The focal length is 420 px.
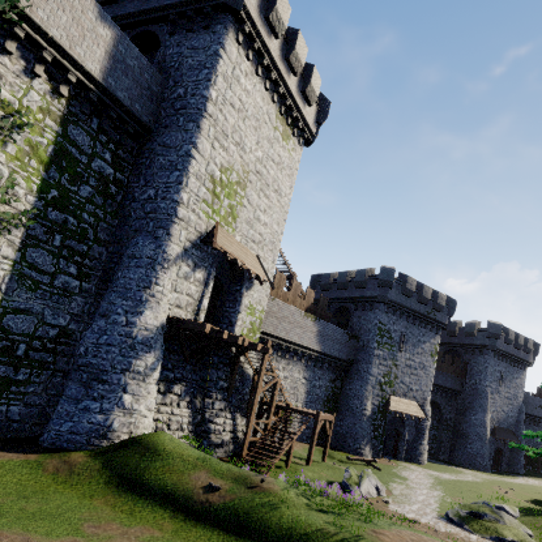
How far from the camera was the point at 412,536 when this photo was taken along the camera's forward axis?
1227cm

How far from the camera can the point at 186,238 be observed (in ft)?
61.0

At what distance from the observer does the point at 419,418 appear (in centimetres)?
3830

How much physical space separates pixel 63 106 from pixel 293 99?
43.3ft

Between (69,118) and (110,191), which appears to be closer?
(69,118)

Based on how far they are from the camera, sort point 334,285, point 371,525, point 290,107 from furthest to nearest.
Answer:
point 334,285 → point 290,107 → point 371,525

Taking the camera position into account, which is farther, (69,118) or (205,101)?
(205,101)

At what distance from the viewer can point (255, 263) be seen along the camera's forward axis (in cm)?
2323

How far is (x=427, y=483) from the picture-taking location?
2808cm

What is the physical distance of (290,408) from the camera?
25.2 metres

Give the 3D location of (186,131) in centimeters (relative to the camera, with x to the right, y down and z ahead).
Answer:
(-362, -593, 1906)

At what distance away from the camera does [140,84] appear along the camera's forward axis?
19.2 m

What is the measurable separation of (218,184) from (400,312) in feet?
83.2

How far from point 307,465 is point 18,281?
17.7m

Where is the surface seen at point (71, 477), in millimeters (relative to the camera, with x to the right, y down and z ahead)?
(-6423, 6679, 13125)

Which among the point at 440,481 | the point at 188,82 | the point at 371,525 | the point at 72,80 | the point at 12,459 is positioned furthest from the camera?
the point at 440,481

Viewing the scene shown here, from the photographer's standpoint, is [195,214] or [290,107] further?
[290,107]

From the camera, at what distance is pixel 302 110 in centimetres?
2647

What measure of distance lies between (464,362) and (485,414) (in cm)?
648

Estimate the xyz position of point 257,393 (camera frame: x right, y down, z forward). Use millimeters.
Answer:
(-659, 6506, 21450)

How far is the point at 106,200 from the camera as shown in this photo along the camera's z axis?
18.5 m

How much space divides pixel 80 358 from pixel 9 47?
10.7 metres

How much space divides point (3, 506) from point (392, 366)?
33292 mm
